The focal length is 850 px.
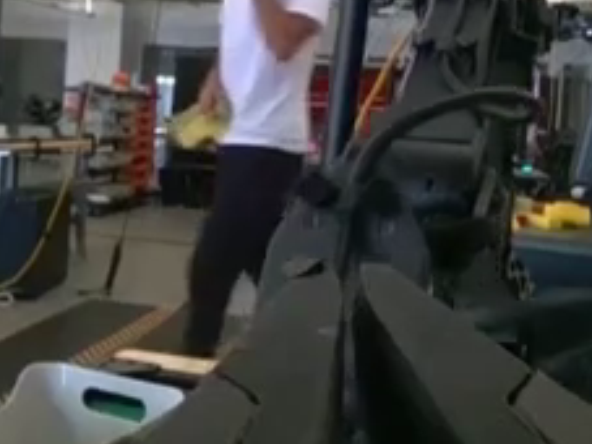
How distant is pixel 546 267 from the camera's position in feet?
2.769

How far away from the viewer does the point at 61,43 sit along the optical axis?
4.959 meters

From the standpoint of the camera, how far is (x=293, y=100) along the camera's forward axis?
2.273 meters

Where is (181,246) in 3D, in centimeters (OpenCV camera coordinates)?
(-57.7, 11.7, 422.7)

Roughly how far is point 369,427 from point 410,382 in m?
0.019

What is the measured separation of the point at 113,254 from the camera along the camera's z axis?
393.4 cm

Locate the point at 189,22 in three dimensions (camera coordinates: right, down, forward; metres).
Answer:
(-0.644, -1.196, 4.965)

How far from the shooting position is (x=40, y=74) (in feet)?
16.134

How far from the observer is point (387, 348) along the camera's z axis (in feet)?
0.281

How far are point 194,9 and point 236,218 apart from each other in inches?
114.92

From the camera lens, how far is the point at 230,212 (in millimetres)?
2377

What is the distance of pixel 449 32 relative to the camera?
403 millimetres

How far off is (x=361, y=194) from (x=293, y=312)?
204mm

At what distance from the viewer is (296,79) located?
225.5 centimetres

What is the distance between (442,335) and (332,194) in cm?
20.4

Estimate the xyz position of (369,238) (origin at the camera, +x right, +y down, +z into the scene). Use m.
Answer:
(0.025, 0.005, 0.295)
